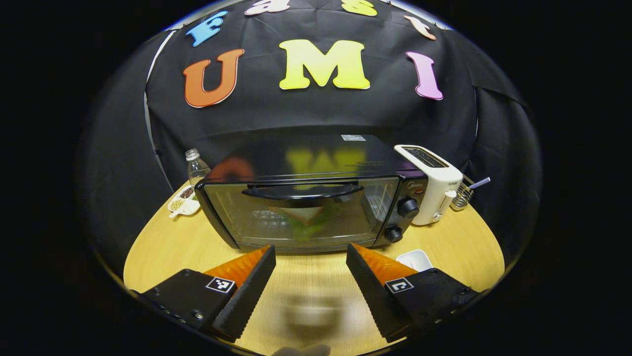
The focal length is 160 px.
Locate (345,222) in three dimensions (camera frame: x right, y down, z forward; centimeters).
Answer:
(4.7, 6.9, 22.7)

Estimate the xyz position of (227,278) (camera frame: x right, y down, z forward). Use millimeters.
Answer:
(-62, 78, 80)

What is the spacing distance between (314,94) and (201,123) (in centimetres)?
48.6

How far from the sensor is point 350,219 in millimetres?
222

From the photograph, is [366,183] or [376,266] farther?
[366,183]

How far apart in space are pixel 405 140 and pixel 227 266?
2.369 feet

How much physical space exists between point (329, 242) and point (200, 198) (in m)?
0.223

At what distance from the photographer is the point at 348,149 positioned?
0.863 feet

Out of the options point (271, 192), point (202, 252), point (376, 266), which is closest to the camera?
point (376, 266)

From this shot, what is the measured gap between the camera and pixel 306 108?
0.513m

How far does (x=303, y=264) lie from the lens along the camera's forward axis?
0.264 meters

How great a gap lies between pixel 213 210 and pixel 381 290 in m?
0.233

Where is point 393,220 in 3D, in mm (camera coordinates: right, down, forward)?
(126, 68, 220)

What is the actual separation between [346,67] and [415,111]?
13.85 inches

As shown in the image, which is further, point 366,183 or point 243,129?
point 243,129

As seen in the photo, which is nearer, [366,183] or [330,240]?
[366,183]

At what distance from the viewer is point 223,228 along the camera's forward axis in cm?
22.2

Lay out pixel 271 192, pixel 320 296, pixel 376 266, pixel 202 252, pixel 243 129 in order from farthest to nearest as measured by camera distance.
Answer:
pixel 243 129
pixel 202 252
pixel 320 296
pixel 271 192
pixel 376 266

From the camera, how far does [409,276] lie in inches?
2.92

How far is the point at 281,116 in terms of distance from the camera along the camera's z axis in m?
0.524

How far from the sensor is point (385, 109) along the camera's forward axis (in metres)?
0.513

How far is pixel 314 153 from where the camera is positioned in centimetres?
24.7

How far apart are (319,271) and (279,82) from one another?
2.137ft
